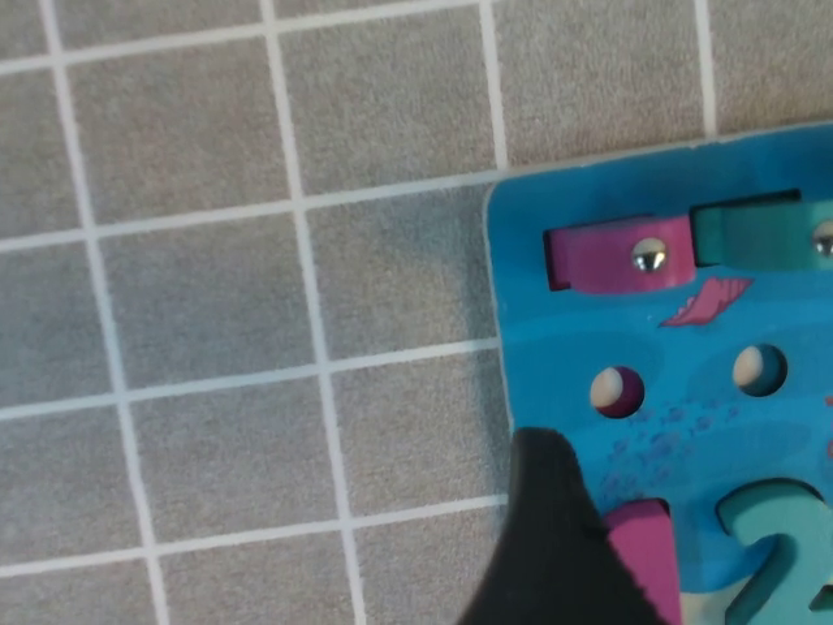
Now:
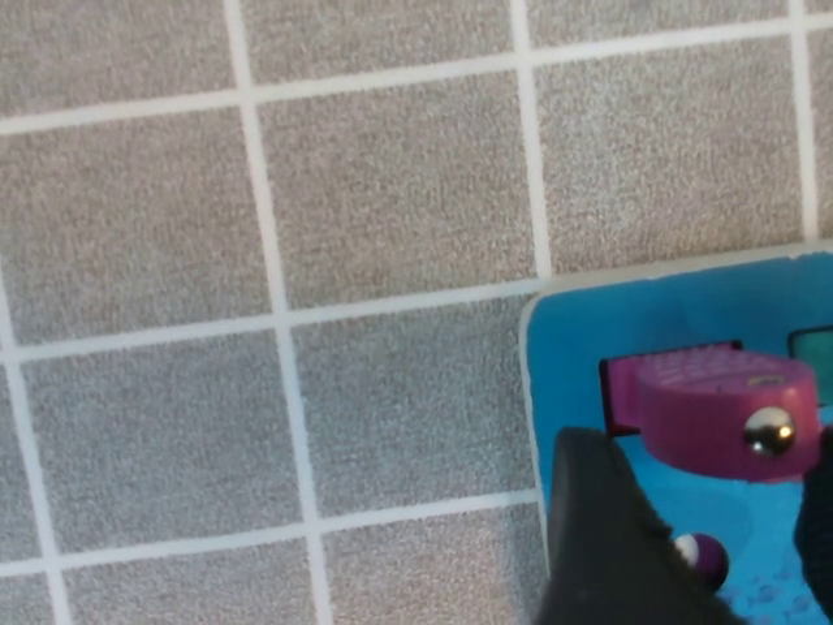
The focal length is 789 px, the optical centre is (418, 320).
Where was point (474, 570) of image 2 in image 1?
[449, 402]
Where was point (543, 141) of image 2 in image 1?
[500, 60]
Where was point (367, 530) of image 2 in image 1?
[365, 371]
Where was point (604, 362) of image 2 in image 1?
[547, 232]
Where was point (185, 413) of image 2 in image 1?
[224, 278]
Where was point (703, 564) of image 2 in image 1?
[625, 394]
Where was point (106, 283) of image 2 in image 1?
[164, 176]
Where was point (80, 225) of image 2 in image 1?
[143, 131]
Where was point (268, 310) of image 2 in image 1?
[288, 196]
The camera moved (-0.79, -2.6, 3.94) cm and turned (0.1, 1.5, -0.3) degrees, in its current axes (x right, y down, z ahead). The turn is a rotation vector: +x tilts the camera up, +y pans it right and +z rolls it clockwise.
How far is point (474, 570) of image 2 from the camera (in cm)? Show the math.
Same point in image 1: (449, 402)
Lens distortion: small
With the camera's turn undone = (449, 402) rotated by (-0.1, -1.5, 0.3) degrees = (428, 403)
Parallax in y = 403 - 570 = -167 px
Pixels from centre = 403 - 320 = 83 px
Depth = (focal length × move down - pixels from centre × move ahead) / parallax = (789 × (-2.6) - 83 × 3.94) / (-167) = (-2051.4 - 327.02) / (-167) = -2378.42 / (-167) = 14.2 cm
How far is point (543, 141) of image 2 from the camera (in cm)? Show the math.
Same point in image 1: (500, 60)
Lens distortion: small
With the camera's turn undone = (500, 60) rotated by (-0.1, -1.5, 0.3) degrees = (480, 63)
Parallax in y = 63 - 141 = -78 px
Pixels from centre = 63 - 320 = -257 px
Depth = (focal length × move down - pixels from centre × move ahead) / parallax = (789 × (-2.6) - (-257) × 3.94) / (-78) = (-2051.4 - (-1012.58)) / (-78) = -1038.82 / (-78) = 13.3 cm
